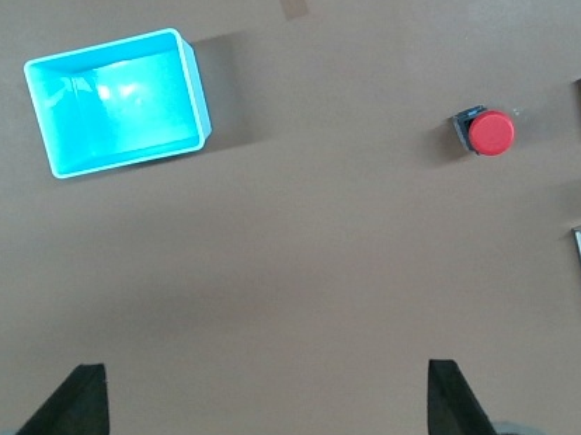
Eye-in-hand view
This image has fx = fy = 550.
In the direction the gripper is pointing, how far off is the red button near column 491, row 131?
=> The red button near column 491, row 131: 30.8cm.
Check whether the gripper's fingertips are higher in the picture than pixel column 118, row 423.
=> Yes.
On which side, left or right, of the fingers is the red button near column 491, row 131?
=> The answer is right.
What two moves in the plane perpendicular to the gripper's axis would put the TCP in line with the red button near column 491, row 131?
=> Move 17.0cm to the right and 6.8cm up.
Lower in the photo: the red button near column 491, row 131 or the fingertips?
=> In the photo, the fingertips appear lower than the red button near column 491, row 131.
